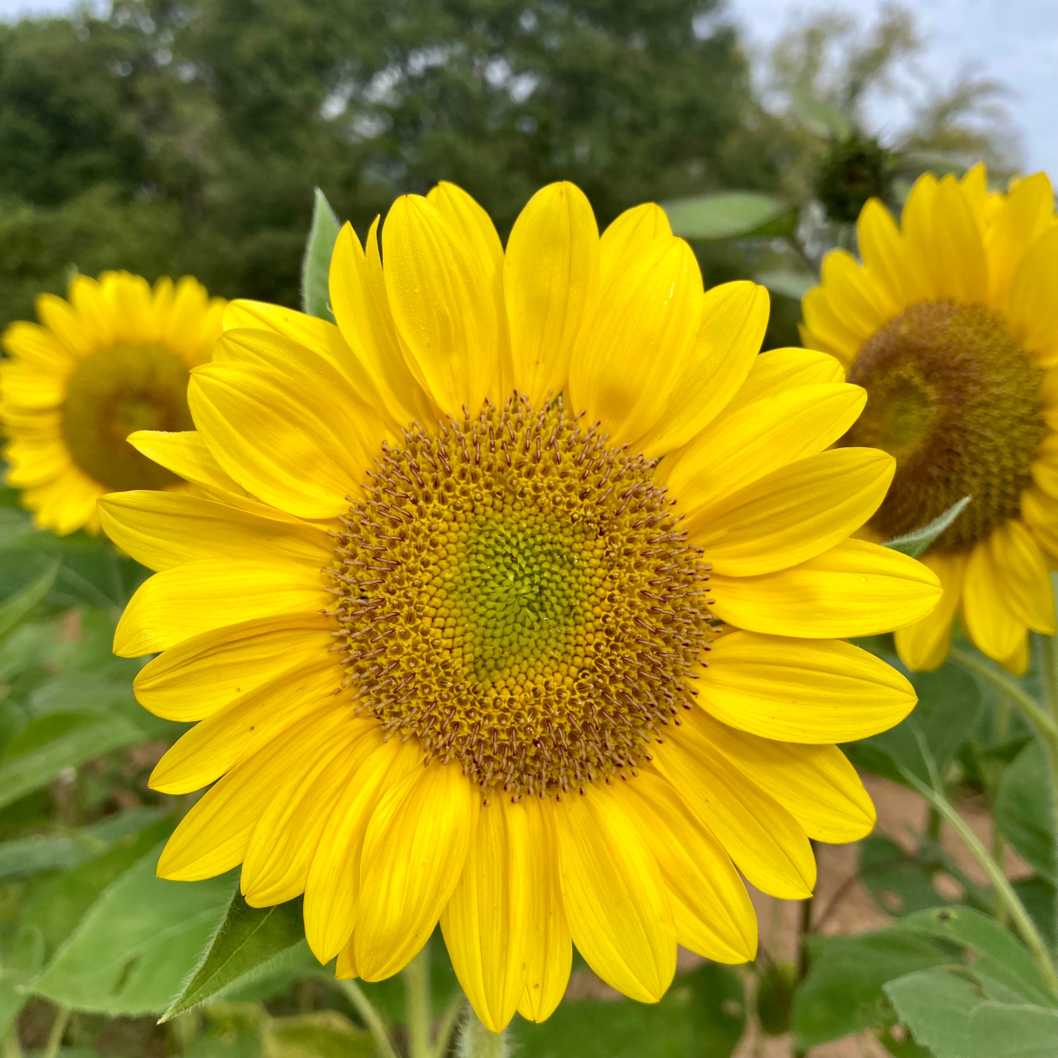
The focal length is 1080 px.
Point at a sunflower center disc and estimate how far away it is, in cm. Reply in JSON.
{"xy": [520, 599], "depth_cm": 23.2}
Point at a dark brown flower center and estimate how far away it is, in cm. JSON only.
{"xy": [949, 419], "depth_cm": 27.7}
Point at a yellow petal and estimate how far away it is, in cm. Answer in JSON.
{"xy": [203, 531], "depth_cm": 20.8}
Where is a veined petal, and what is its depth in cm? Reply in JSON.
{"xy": [494, 914], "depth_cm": 20.9}
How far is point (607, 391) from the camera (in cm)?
22.0
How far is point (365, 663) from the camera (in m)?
0.22
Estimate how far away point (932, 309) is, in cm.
27.7
